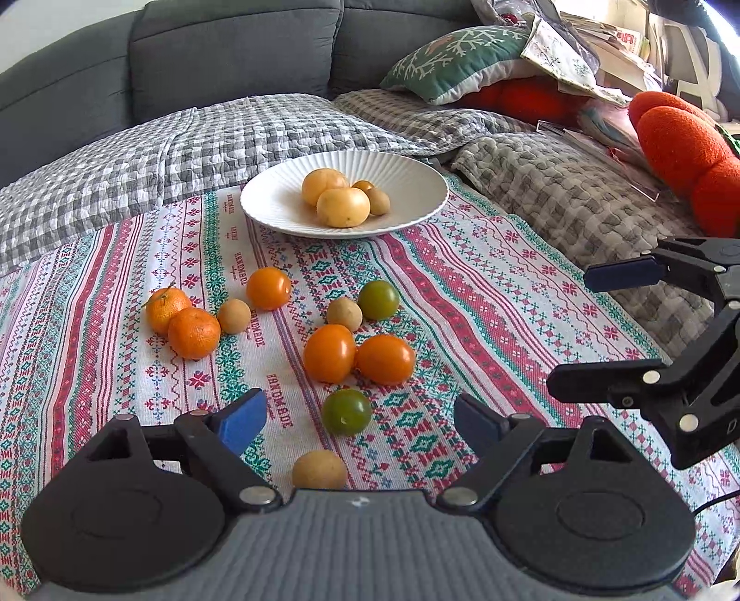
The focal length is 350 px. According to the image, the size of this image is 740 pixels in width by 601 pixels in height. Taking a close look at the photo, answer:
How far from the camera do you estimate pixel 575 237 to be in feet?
1.034

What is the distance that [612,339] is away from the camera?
0.759ft

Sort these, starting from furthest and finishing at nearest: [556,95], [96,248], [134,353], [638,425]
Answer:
[556,95], [96,248], [134,353], [638,425]

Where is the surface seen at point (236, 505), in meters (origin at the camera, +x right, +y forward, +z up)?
(-0.024, 0.057, -0.037)

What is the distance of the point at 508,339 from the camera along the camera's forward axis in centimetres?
24.0

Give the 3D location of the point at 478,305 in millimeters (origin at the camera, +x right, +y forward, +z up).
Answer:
(92, 256, 8)

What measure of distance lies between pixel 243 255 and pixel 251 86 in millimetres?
700

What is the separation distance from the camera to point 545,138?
1.407 feet

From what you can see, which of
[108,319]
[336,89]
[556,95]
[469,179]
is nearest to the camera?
[108,319]

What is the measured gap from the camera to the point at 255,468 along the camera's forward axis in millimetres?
174

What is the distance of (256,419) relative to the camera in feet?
0.402

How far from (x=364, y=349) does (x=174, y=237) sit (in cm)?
27.1

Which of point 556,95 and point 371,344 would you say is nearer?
point 371,344

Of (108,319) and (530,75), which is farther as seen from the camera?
(530,75)

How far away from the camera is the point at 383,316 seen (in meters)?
0.249

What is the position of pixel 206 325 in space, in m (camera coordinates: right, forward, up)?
(-0.104, 0.218, -0.006)

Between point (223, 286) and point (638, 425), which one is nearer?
point (638, 425)

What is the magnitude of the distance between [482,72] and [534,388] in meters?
0.565

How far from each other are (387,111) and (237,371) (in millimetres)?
618

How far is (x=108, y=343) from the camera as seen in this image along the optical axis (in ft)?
0.741

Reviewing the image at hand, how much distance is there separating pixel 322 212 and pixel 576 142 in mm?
436

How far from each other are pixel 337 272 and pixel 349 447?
157 mm

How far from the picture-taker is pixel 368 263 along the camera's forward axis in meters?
0.301
